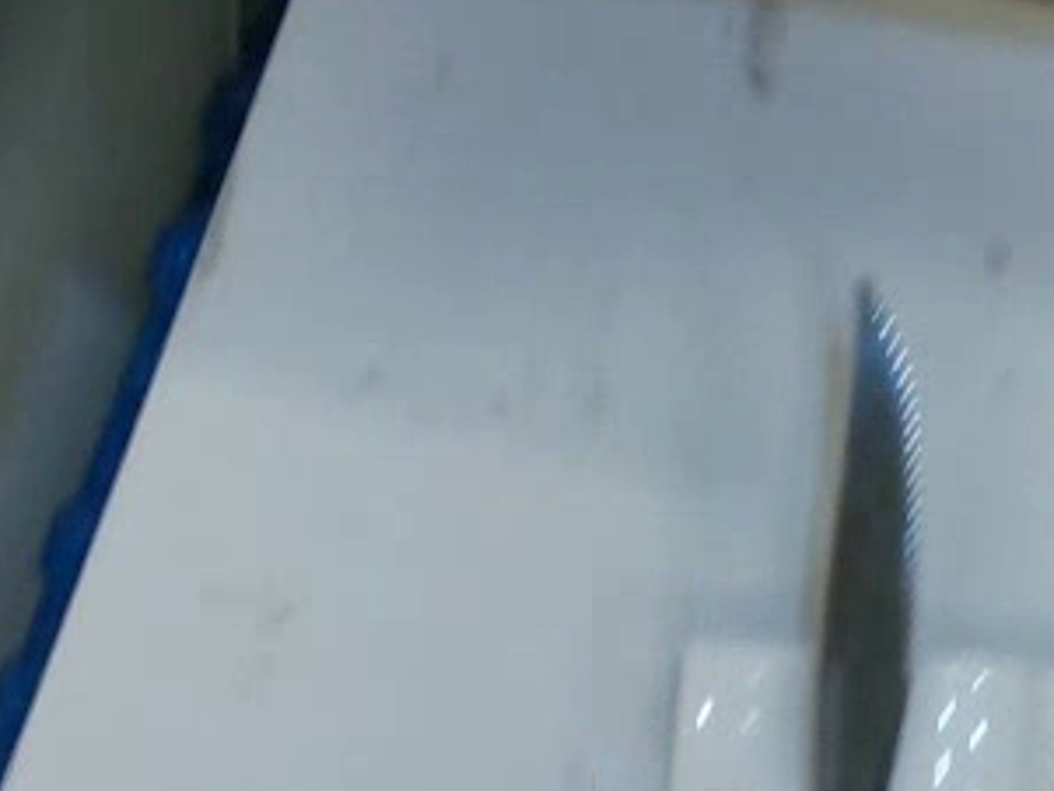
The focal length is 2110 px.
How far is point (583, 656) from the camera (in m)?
0.415
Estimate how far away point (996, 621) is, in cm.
40.1
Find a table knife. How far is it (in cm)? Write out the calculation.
Pixel: (863, 656)
Edge pixels: (812, 727), (900, 732)
Apparent size = √((900 − 812)² + (732 − 727)²) = 88 px
Actual size ≈ 1.7 cm
Depth = focal length × actual size / apparent size = 2110 × 1.7 / 88 = 40.8 cm
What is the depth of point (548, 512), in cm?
42.3
